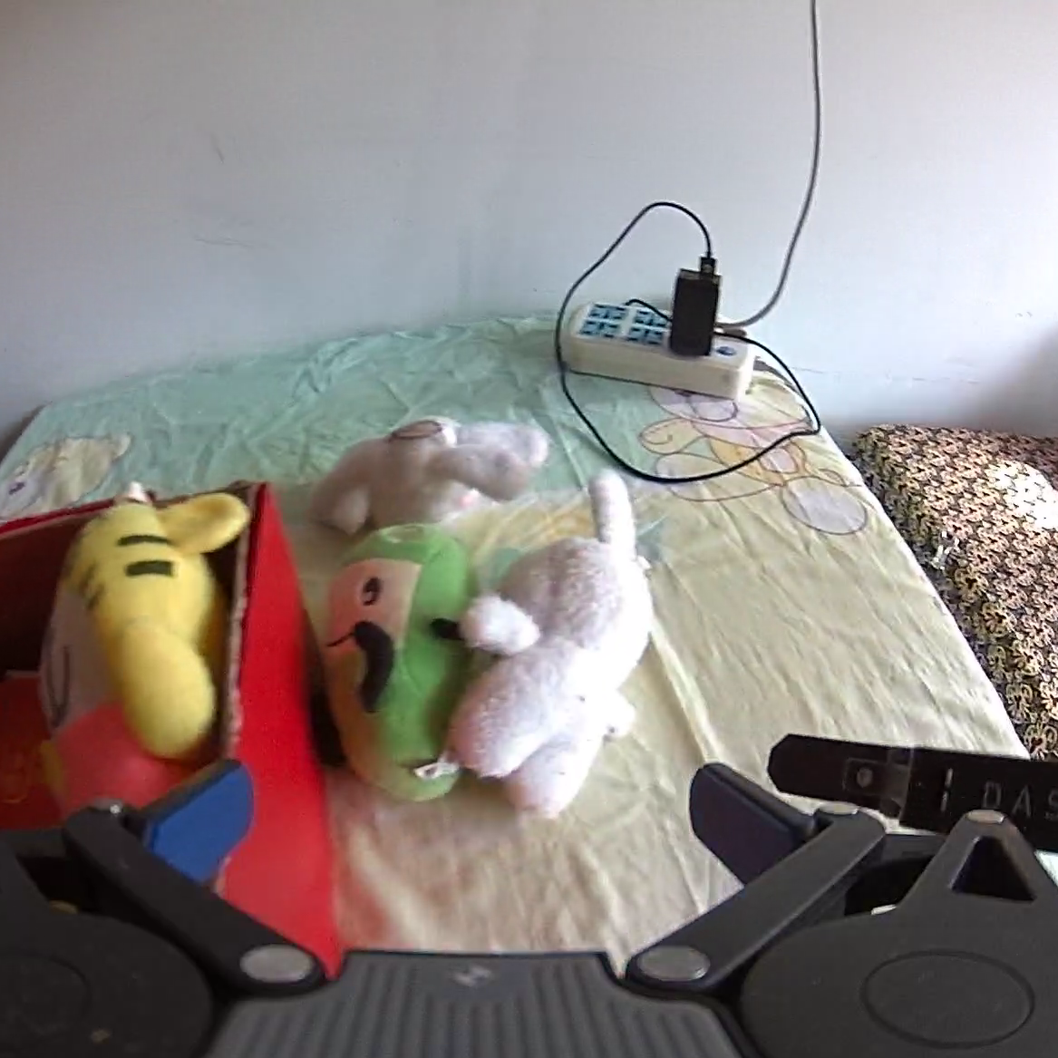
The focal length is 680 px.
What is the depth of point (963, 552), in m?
0.568
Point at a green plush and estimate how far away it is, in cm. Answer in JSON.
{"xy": [402, 654], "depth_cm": 28.5}
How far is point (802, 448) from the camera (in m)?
0.478
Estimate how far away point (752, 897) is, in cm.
7.2
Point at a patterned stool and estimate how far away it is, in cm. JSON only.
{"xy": [1018, 572], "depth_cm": 54.5}
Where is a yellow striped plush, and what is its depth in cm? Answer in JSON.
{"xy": [149, 617], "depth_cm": 19.3}
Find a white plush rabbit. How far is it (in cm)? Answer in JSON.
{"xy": [565, 663], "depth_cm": 28.0}
